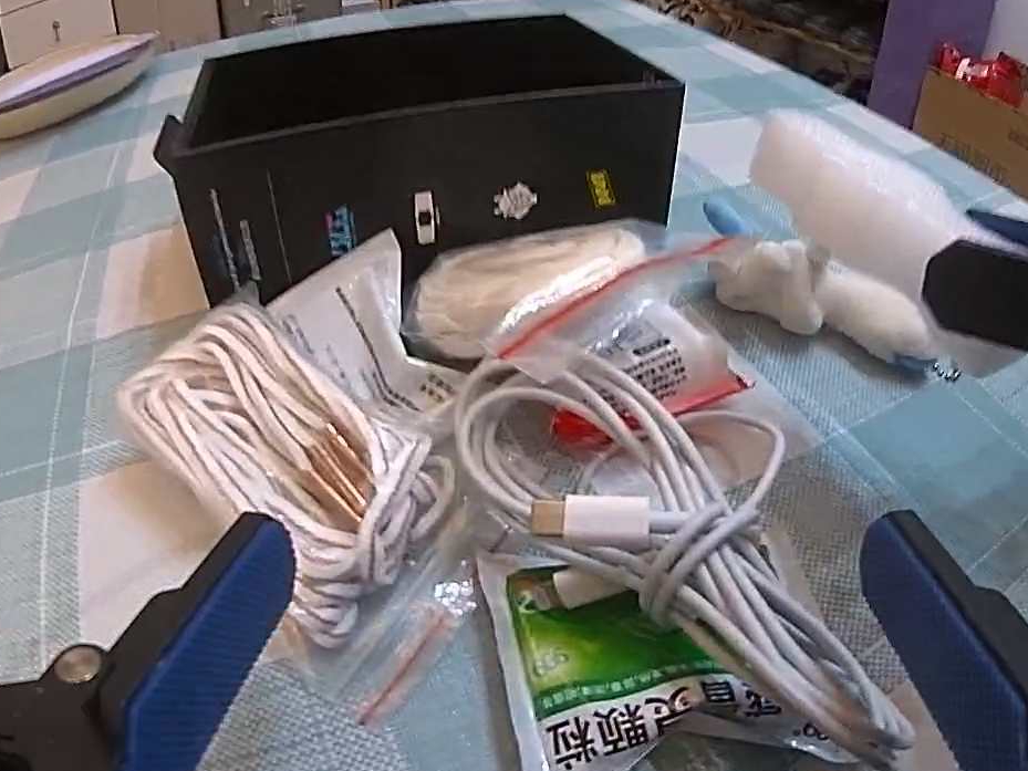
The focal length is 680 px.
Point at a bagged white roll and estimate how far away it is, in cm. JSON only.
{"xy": [498, 282], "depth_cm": 18.2}
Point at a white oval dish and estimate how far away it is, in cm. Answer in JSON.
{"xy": [55, 89], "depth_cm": 36.4}
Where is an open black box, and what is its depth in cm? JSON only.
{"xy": [432, 160], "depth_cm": 21.2}
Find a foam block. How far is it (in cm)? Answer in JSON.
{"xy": [852, 216], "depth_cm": 15.1}
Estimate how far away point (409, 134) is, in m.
0.203
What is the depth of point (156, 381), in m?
0.163
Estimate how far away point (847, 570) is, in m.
0.163
